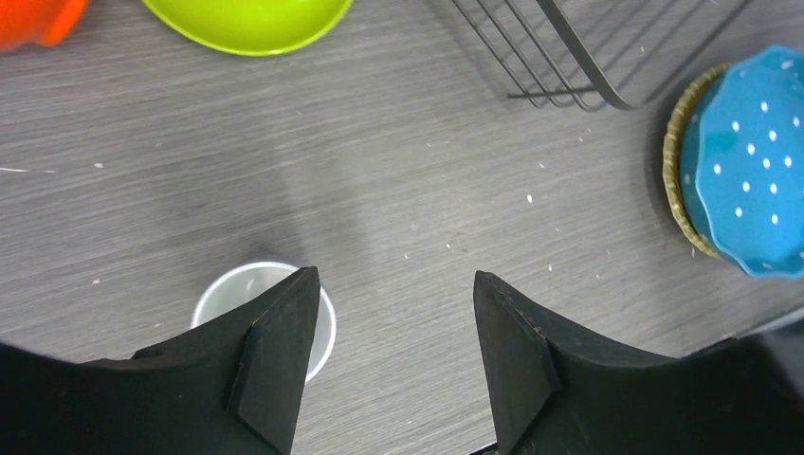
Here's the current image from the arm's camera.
<question>How far must you still advance to be level with the orange bowl @ (37,21) (millimeters)? Digits only.</question>
<answer>127</answer>
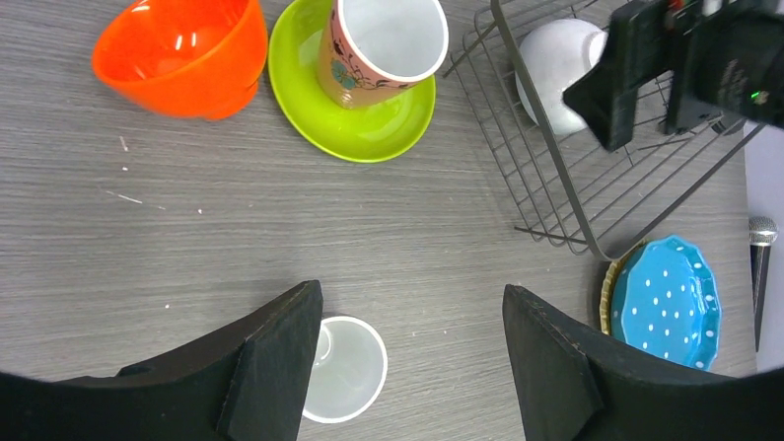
<question>How far must you still advance to be level with the orange bowl @ (170,39) (millimeters)? Digits only.</question>
<answer>213</answer>
